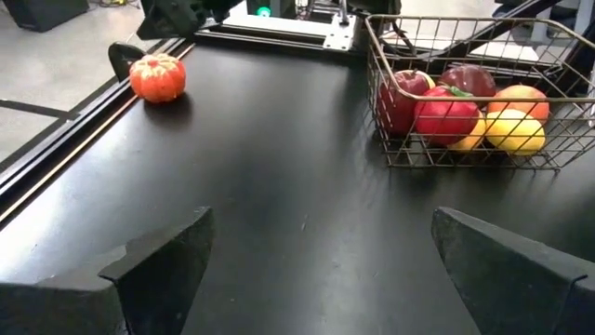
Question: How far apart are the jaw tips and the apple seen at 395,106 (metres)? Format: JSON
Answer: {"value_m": 0.295}

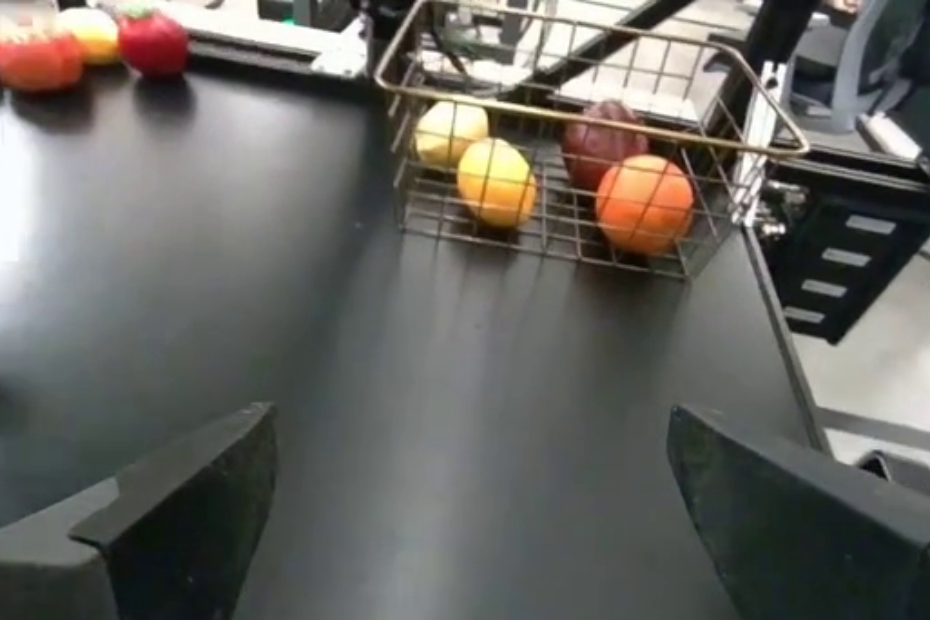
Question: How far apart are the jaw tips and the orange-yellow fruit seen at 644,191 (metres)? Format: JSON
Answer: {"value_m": 0.376}

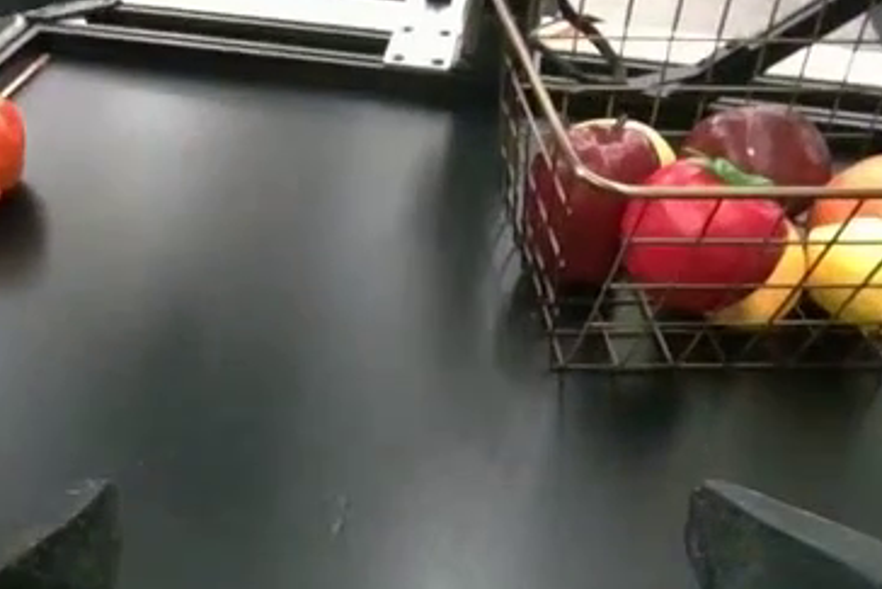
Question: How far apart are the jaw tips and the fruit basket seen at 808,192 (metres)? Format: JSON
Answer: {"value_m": 0.284}

